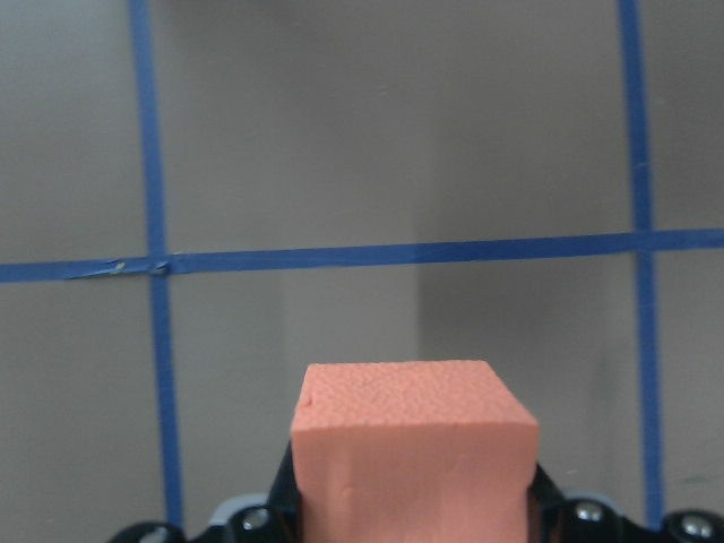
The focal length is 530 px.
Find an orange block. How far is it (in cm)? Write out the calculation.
Location: (413, 451)
Endpoints: (293, 451), (536, 451)
Size in the image = 536 - 293 = 243 px
Physical size ≈ 5.5 cm
Distance from the camera = focal length · physical size / size in the image = 530 · 5.5 / 243 = 12.0 cm
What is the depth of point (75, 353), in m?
0.272
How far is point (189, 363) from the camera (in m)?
0.269
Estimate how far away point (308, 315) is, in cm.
26.4
